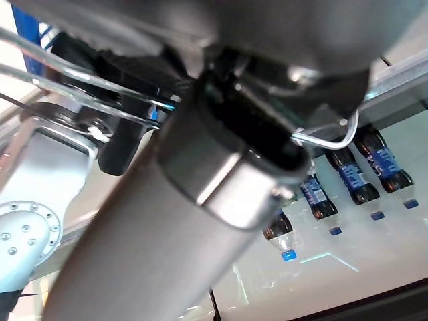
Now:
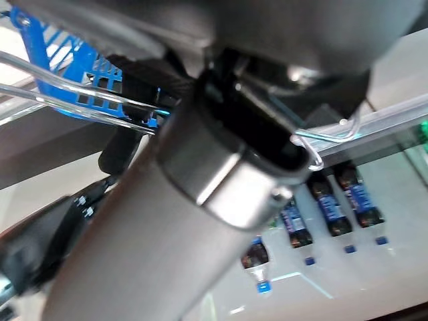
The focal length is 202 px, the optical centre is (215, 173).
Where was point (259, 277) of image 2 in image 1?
[283, 247]
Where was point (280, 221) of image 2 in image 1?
[300, 194]
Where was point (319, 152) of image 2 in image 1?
hidden
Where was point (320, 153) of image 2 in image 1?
hidden
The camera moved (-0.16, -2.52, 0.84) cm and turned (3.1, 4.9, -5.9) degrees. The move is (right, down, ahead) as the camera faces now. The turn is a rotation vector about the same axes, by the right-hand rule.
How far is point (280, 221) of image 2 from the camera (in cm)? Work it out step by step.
Match in image 1: (300, 194)
Lens distortion: small
Without the rotation = (300, 194) rotated by (-3.1, -4.9, 5.9) degrees = (278, 212)
Parallax in y = 212 - 221 = -9 px, too small to triangulate
Depth ≈ 63.8 cm
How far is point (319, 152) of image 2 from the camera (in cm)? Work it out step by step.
Match in image 1: hidden, so can't triangulate
Depth ≈ 42.0 cm
